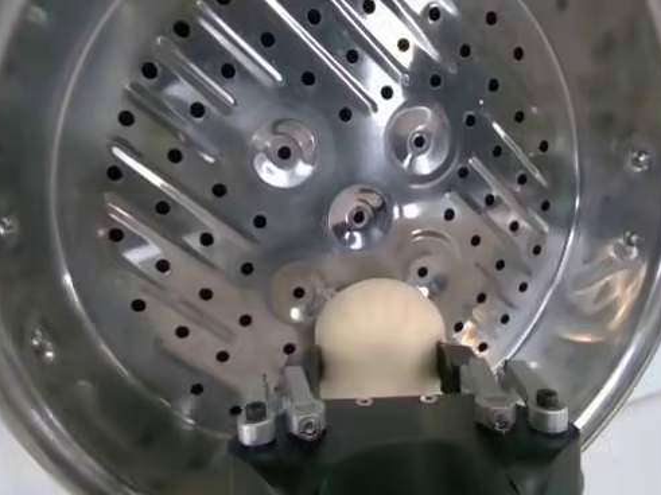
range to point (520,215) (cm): 26
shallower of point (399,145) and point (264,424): point (264,424)
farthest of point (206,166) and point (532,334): point (532,334)
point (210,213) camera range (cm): 22
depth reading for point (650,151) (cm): 20
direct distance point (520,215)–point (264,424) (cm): 19
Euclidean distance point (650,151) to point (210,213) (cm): 22
